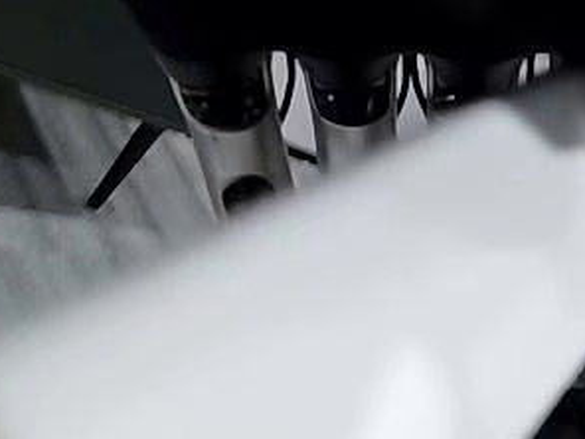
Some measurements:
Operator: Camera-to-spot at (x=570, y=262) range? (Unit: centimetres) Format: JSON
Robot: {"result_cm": 5.7}
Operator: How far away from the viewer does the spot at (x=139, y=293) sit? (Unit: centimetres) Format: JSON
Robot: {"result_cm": 5.5}
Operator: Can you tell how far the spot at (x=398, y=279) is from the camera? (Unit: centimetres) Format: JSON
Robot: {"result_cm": 5.3}
